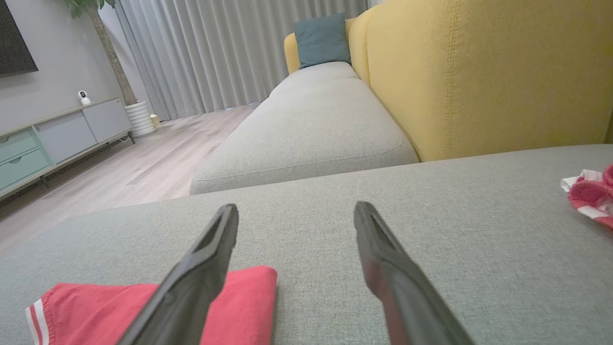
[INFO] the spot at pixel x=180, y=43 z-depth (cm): 360
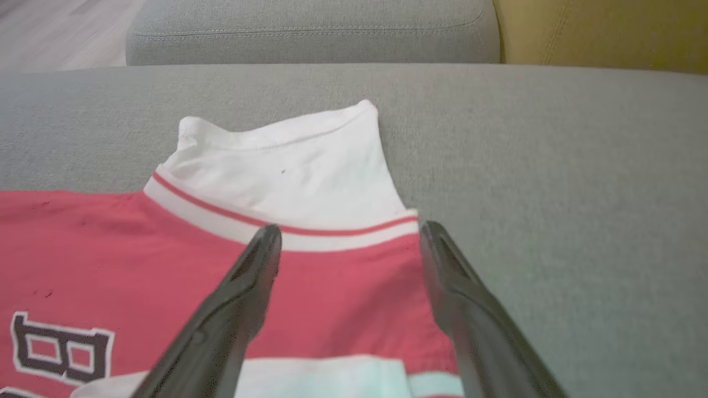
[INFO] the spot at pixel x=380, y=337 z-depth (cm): 15
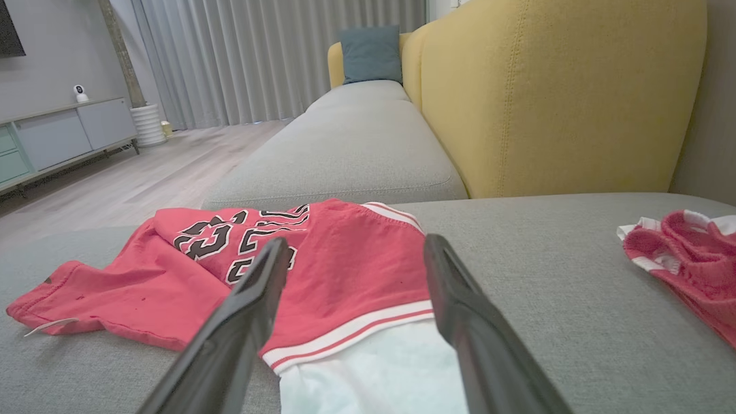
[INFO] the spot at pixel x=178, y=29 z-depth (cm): 342
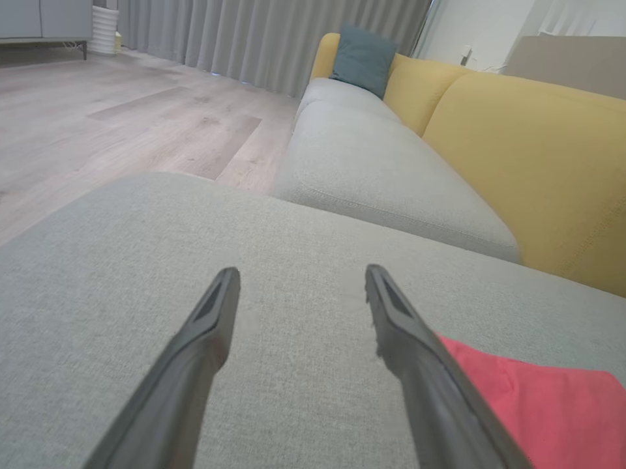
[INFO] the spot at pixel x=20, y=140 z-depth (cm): 114
